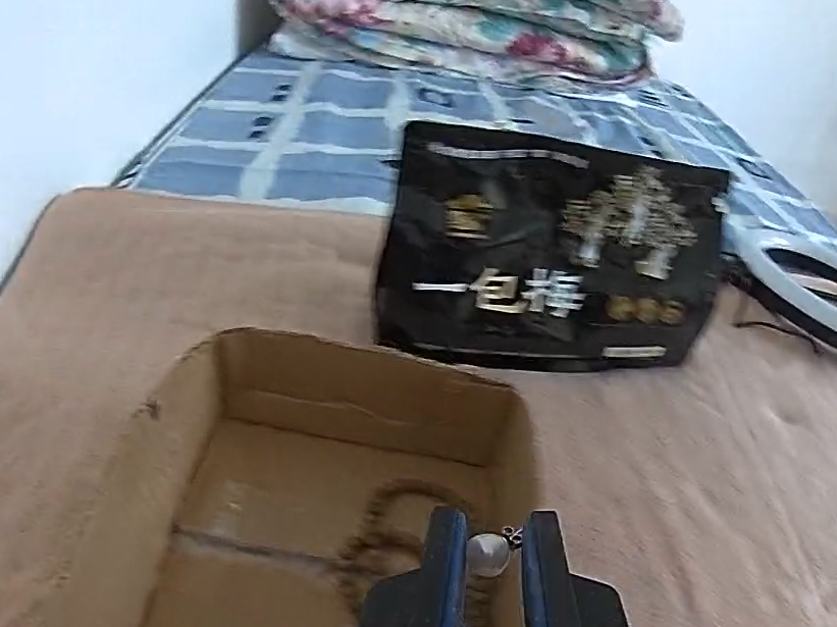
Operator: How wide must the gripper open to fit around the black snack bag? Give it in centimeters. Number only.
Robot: 15.2
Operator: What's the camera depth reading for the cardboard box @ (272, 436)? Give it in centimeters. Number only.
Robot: 32.2
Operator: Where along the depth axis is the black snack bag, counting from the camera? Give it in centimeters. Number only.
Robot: 39.0
